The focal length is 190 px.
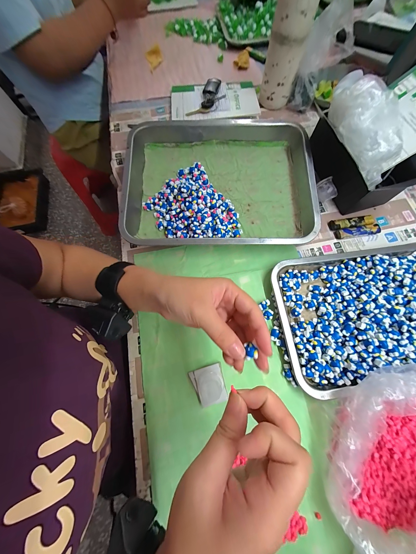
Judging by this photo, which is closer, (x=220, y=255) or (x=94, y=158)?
(x=220, y=255)

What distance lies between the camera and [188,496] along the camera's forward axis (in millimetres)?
120

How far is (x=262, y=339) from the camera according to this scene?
0.172 meters

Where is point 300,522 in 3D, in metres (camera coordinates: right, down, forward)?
(0.115, 0.306, 0.236)

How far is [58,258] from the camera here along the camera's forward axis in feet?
0.877

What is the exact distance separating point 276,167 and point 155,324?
0.405 meters

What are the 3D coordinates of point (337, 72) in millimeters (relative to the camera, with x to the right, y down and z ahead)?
(318, -500, 464)

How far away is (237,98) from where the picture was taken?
0.445 metres

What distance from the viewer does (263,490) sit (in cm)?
10.9

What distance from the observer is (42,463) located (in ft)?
0.467

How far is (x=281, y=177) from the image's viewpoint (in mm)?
398

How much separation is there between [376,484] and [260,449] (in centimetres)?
25.7

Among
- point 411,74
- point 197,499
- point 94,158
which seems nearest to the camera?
point 197,499

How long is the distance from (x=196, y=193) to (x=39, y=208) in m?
1.735

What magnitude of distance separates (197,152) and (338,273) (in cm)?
37.6

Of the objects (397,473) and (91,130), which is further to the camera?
(91,130)

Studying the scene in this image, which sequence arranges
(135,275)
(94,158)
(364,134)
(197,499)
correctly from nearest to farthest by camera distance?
(197,499) → (135,275) → (364,134) → (94,158)

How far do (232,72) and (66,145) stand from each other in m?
0.717

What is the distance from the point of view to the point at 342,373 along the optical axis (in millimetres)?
277

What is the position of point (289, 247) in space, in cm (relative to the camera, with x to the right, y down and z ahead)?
(15.3, -5.6, 35.7)

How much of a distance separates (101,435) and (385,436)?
34.1 centimetres

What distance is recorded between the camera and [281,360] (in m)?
0.295

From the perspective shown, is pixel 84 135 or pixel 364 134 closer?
pixel 364 134
